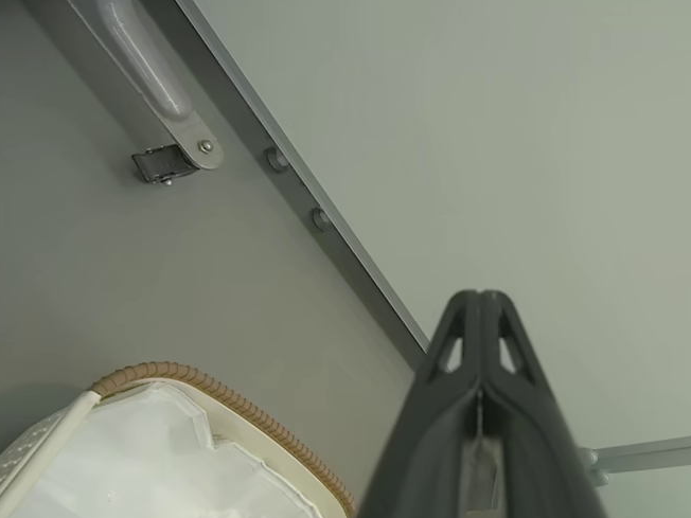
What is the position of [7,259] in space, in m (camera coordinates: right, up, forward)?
(-0.281, -0.001, 0.500)

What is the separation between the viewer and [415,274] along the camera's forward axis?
2.408 feet

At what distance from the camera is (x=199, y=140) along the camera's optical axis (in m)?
0.59

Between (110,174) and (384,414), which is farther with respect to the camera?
(384,414)

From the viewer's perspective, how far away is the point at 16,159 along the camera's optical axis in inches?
20.96

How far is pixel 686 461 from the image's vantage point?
73.8 cm

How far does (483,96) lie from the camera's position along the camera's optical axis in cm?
55.8

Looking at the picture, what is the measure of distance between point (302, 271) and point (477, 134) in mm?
317

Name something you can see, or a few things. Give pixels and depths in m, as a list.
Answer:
- basket (230, 404): 0.428 m

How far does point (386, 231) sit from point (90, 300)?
1.137 feet

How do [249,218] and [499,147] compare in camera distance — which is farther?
[249,218]

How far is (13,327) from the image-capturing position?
485 millimetres

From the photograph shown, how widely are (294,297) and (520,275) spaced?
1.014 ft

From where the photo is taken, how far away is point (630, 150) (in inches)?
20.51

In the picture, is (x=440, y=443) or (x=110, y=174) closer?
(x=440, y=443)

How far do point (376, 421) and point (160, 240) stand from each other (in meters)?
0.39

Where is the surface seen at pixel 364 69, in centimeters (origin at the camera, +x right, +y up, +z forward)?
(2.3, 21.5, 59.9)

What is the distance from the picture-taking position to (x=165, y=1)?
0.67 m
